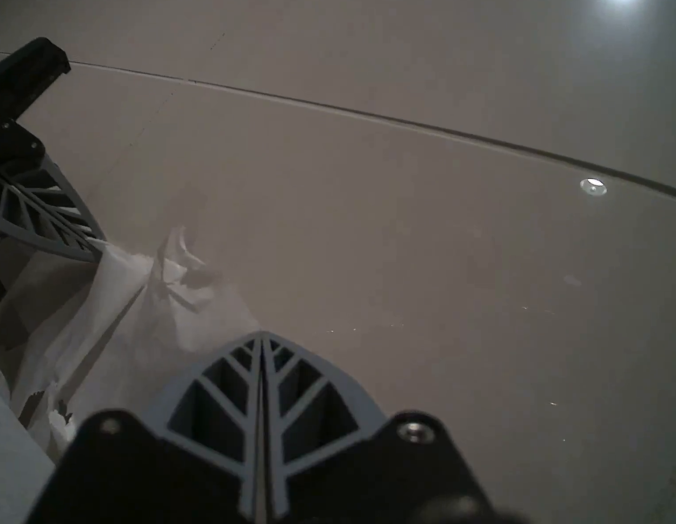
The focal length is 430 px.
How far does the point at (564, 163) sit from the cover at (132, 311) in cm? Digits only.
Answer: 18.7
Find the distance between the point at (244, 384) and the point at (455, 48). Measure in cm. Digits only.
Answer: 17.5
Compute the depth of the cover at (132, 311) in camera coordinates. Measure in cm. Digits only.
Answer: 18.9
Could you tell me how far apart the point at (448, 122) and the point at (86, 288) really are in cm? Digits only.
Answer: 18.9
